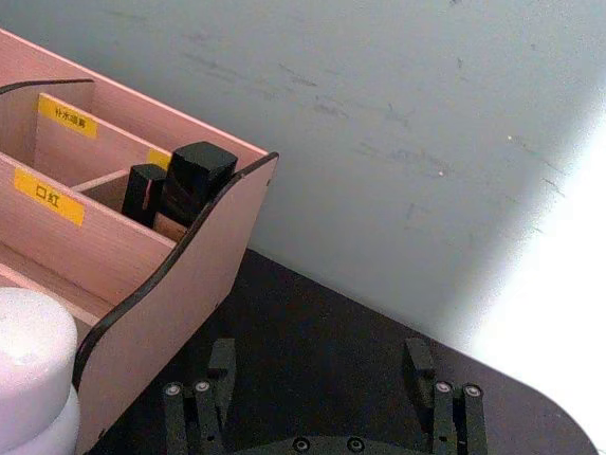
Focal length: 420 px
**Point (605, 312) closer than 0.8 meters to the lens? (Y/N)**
Y

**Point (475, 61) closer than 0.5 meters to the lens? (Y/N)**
Y

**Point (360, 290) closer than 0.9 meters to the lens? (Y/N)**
Y

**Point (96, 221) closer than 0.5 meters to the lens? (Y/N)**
Y

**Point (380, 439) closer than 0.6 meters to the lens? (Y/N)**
Y

